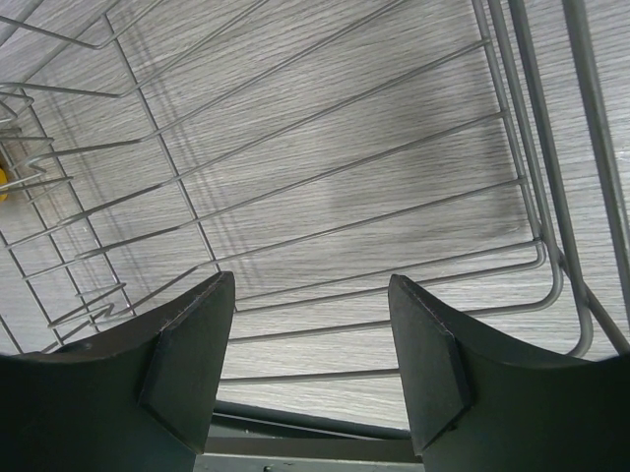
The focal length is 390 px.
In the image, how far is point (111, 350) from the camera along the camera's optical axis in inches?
2.77

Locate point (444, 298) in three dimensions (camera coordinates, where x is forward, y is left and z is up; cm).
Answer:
(22.8, -7.6, -3.7)

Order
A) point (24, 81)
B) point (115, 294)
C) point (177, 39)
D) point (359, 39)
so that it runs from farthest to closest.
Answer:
point (115, 294) > point (24, 81) > point (177, 39) > point (359, 39)

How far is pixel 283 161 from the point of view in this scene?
239 millimetres

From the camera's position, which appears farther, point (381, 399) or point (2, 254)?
point (2, 254)

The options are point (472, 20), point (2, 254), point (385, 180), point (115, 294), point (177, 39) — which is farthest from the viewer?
point (2, 254)

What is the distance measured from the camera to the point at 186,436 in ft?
0.315

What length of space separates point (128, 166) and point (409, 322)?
0.850 feet

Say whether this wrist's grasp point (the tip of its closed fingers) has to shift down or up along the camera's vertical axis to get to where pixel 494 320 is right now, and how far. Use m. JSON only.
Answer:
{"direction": "down", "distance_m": 0.031}

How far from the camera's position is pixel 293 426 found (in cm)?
32.8

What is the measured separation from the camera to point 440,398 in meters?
0.087

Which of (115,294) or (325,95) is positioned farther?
(115,294)

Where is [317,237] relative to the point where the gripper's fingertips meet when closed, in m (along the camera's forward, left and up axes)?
(0.099, -0.003, 0.017)

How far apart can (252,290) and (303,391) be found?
0.092 metres

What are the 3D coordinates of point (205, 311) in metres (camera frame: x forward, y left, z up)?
(0.110, 0.032, -0.022)

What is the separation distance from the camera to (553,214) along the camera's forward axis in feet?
0.620

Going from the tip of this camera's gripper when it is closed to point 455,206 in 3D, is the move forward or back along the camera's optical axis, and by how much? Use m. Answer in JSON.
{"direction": "forward", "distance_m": 0.057}

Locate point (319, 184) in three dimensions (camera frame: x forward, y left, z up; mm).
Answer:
(234, -2, 31)

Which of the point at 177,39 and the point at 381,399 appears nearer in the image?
the point at 177,39

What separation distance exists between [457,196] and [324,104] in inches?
3.48

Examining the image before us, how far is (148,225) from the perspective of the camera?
0.308m

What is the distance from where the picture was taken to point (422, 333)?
101 millimetres

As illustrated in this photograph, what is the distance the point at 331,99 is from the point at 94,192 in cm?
22.3

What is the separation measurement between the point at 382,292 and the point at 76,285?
30.8cm

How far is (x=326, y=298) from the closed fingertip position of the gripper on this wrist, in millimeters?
117

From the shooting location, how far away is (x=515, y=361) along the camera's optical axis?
6.5cm

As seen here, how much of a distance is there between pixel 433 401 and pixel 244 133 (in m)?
0.198
